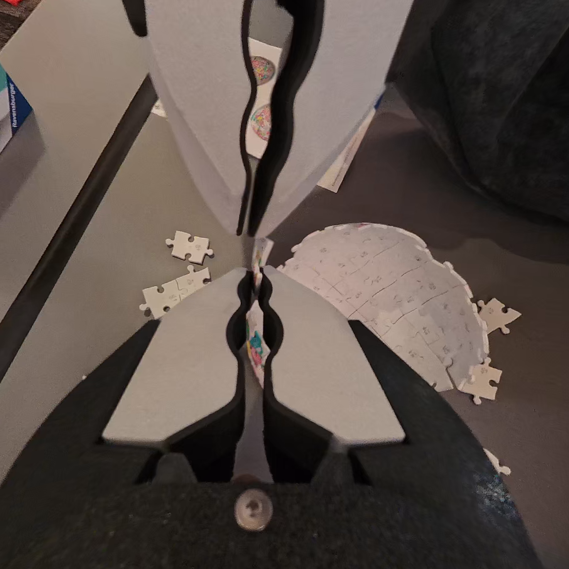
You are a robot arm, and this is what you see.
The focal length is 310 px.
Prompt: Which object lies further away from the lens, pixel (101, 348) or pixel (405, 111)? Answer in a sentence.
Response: Pixel (405, 111) sits farther back.

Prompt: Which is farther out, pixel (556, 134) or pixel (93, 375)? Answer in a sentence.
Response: It would be pixel (556, 134).

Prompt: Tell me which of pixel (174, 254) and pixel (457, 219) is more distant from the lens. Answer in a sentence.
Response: It's pixel (457, 219).

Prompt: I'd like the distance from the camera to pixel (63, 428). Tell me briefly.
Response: Around 60 mm.

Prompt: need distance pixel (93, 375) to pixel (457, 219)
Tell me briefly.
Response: 339 mm or so.

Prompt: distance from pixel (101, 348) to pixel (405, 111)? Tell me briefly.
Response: 387 mm

